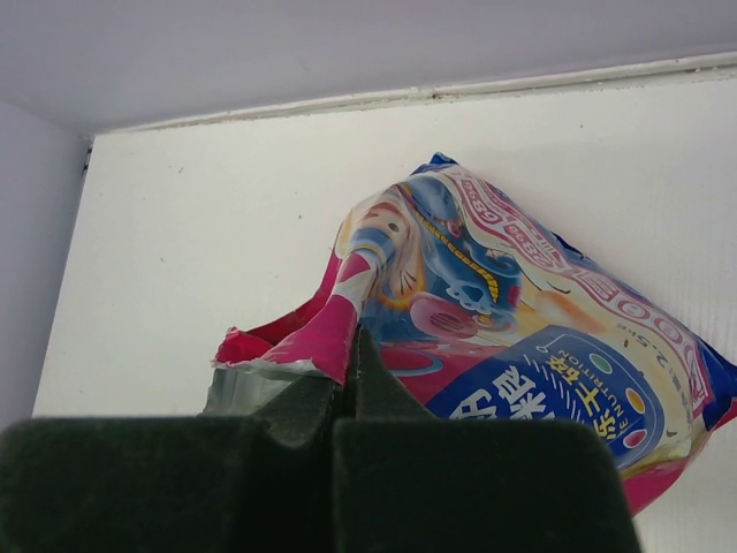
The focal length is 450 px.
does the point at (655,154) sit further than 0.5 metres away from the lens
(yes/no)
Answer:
No
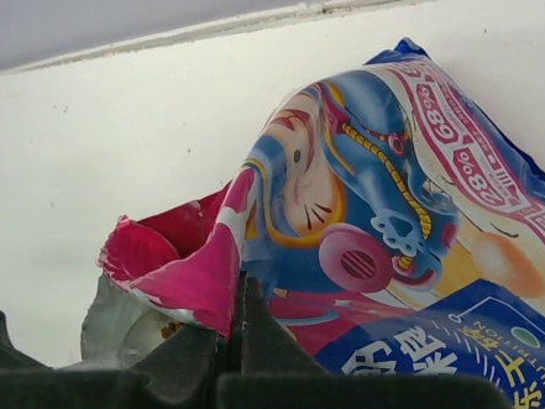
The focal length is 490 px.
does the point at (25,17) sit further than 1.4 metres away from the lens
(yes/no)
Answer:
No
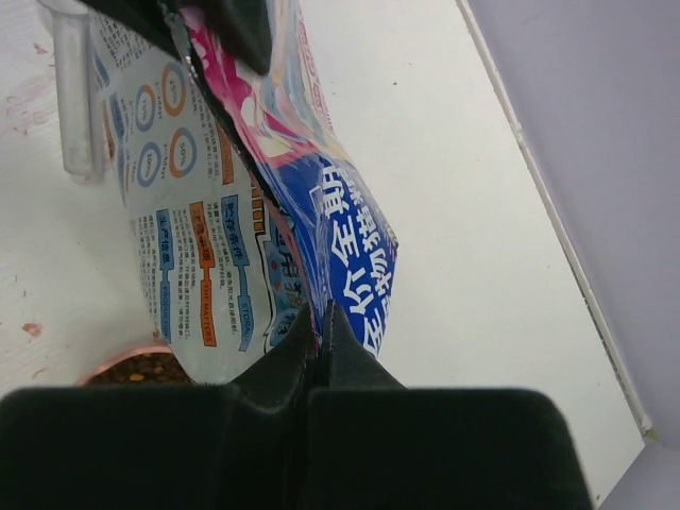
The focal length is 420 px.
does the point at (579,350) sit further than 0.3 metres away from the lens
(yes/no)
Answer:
Yes
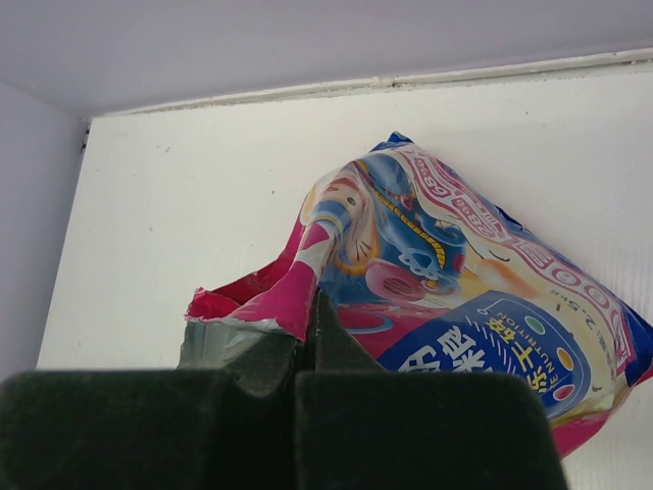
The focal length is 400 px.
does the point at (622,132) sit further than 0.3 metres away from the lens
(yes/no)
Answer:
Yes
